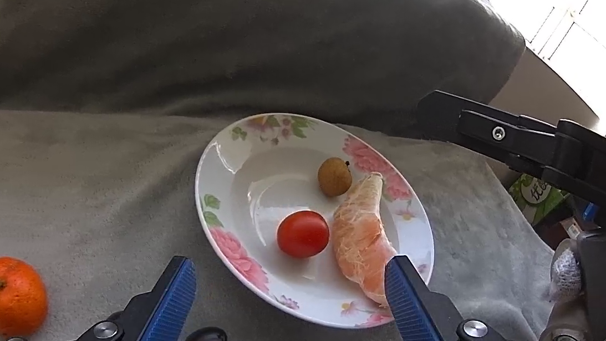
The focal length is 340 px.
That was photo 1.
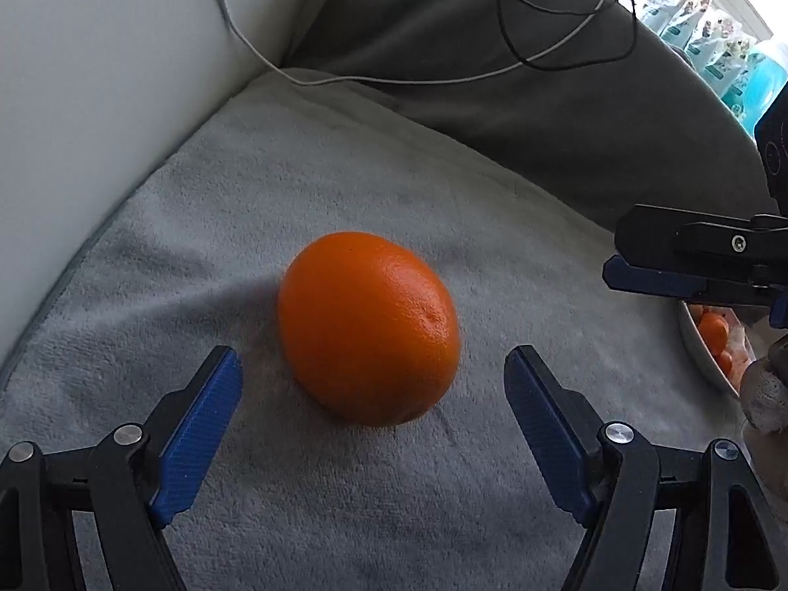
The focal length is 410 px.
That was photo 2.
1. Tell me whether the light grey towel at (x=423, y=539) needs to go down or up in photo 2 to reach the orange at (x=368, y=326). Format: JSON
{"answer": "up"}
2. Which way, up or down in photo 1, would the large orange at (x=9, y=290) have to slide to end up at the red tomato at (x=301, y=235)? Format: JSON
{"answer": "up"}
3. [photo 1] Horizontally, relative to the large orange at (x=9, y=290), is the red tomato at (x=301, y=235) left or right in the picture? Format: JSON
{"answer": "right"}
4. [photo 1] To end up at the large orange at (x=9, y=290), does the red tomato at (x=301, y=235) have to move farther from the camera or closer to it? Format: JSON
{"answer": "closer"}
